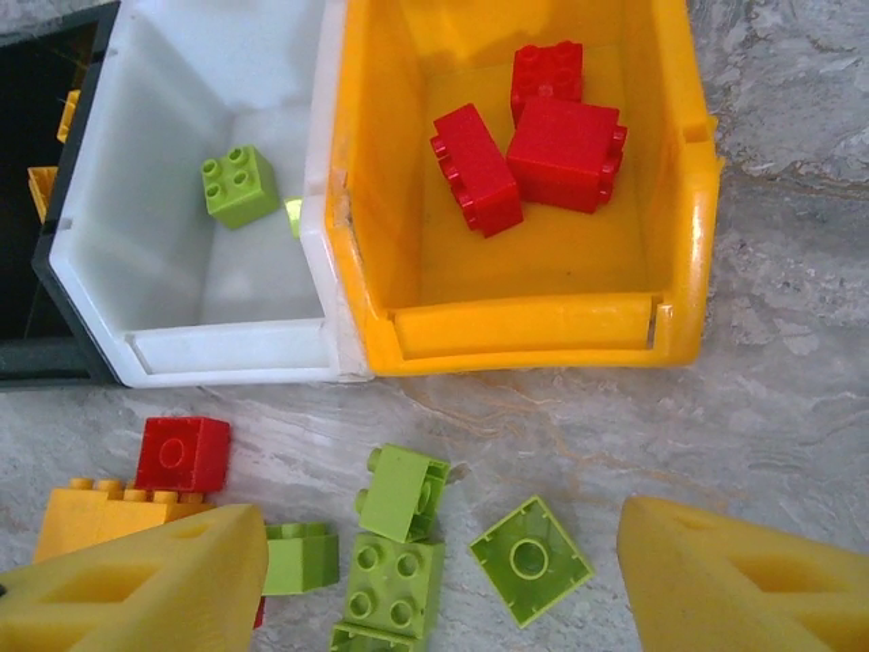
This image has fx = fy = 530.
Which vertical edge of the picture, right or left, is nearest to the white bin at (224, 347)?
left
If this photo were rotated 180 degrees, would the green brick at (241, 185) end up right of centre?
yes
